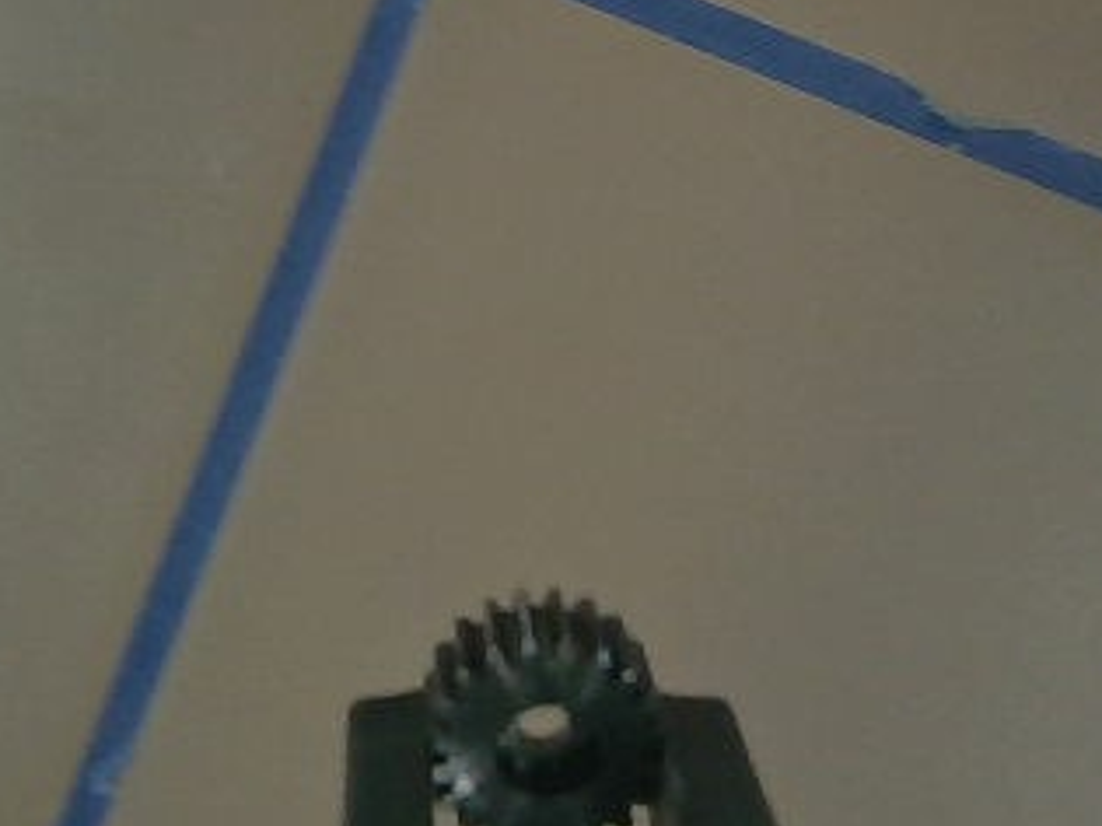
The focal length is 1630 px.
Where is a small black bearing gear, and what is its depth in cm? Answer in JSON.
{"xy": [540, 691], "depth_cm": 14.6}
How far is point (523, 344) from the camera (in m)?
0.348
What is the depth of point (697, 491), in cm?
34.9
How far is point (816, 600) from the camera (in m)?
0.349
